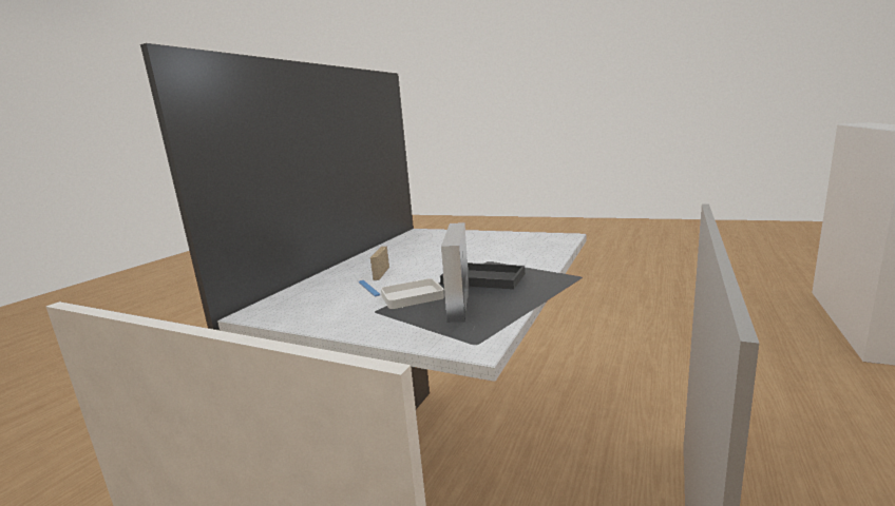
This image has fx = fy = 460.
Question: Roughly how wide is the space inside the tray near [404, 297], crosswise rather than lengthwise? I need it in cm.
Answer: 9.6 centimeters

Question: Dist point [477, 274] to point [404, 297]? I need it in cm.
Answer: 25.4 centimeters

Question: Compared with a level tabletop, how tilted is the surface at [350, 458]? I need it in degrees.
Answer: 90°

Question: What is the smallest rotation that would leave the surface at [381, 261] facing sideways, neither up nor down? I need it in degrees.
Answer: 0°

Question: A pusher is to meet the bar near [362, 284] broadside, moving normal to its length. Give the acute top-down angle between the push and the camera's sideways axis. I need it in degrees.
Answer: 27°

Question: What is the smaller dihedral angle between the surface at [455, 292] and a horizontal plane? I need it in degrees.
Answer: 90°

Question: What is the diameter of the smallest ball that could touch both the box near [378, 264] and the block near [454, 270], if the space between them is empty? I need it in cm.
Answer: 22.5 centimeters

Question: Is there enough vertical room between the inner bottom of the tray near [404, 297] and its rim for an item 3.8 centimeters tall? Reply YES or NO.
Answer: NO

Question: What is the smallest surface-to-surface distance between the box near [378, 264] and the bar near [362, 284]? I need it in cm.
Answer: 2.2 centimeters

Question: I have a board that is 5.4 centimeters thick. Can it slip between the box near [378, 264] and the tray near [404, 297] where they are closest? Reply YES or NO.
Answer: YES

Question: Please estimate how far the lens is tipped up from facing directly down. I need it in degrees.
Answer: 74°

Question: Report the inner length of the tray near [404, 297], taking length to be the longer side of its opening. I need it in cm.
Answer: 12.9 centimeters

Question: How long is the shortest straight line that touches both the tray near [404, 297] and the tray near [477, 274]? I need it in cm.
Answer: 2.2 centimeters

